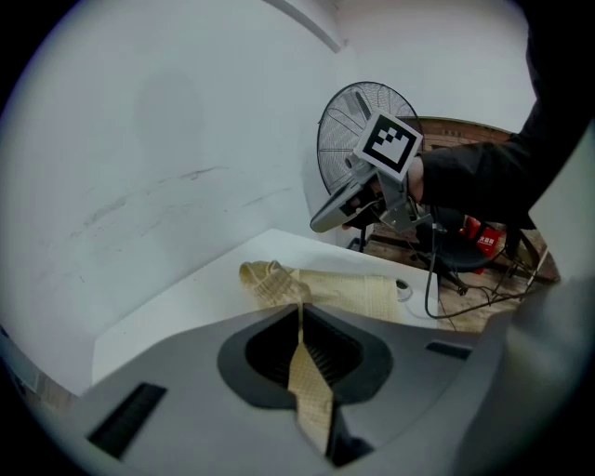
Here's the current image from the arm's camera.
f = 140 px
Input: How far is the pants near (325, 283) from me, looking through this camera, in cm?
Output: 30.3
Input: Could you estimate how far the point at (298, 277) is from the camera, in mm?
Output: 327
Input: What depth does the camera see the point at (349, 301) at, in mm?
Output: 247
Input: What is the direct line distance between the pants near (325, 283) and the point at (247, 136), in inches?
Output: 22.4
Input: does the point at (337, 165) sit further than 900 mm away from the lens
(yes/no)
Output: no
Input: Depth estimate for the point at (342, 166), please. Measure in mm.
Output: 641
